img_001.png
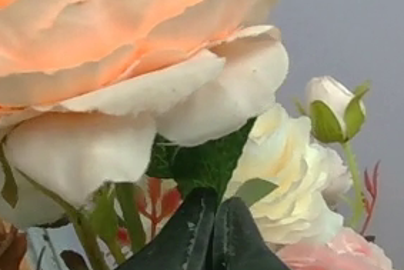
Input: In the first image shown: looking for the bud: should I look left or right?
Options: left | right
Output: right
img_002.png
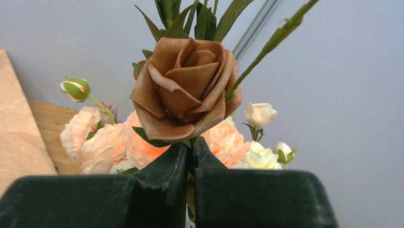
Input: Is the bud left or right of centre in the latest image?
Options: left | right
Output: left
